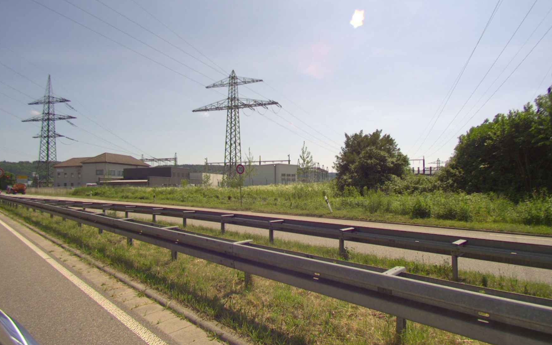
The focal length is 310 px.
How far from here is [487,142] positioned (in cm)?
2133

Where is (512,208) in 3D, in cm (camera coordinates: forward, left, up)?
(1447, -1070, -158)

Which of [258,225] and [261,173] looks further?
[261,173]

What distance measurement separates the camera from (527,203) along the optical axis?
15465 millimetres

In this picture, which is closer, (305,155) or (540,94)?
(540,94)

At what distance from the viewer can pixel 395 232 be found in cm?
1132

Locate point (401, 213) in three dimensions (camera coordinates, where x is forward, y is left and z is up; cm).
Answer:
(1625, -641, -202)

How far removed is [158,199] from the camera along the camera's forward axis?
36261mm

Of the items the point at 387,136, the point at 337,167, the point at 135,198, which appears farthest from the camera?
the point at 135,198

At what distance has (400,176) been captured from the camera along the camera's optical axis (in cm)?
2651

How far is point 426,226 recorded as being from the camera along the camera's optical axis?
13996 millimetres

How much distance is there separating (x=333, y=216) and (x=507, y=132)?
38.6 feet

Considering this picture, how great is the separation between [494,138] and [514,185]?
3681 millimetres

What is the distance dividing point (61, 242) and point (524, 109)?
80.8ft

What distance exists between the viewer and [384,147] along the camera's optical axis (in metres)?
29.7

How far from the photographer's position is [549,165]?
20.4 metres

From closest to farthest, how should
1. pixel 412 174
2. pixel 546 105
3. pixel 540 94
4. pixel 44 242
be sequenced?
pixel 44 242 < pixel 546 105 < pixel 540 94 < pixel 412 174

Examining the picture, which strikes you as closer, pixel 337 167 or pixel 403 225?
pixel 403 225

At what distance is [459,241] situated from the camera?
30.7 ft

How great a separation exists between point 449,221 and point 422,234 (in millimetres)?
4339

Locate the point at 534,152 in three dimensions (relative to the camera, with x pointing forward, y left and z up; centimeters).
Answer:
(1993, -1603, 120)

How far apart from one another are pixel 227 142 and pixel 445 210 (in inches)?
1952

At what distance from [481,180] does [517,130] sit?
3.56 meters
